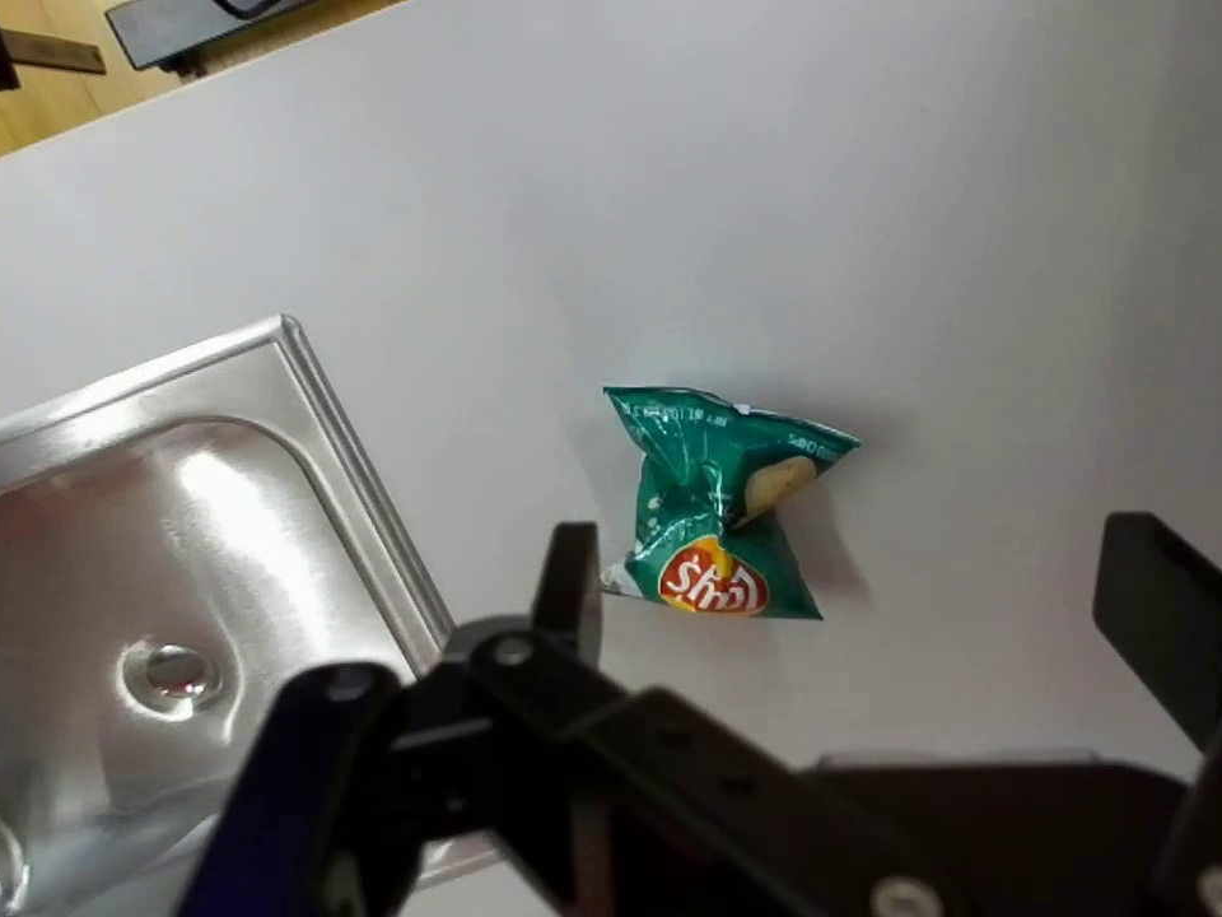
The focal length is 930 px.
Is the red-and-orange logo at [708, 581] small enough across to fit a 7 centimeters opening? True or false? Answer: True.
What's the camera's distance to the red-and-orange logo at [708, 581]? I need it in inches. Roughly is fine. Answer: 18 inches.
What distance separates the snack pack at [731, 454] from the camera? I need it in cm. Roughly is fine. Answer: 44 centimeters.
